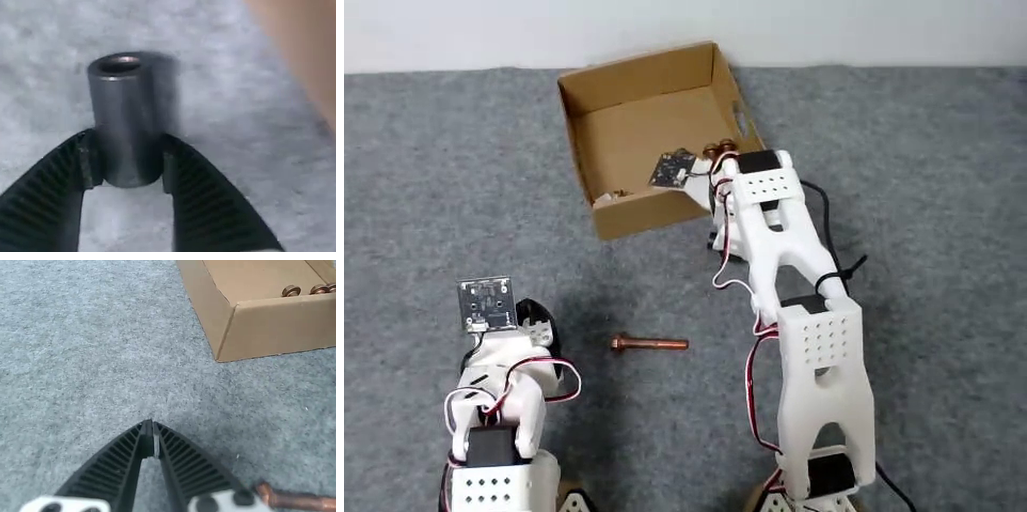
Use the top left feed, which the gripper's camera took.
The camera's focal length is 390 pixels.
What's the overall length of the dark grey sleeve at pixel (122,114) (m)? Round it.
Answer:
approx. 0.04 metres
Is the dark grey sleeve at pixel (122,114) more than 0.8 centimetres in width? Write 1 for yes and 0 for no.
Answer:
1
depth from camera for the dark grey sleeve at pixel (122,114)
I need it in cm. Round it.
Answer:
approx. 10 centimetres
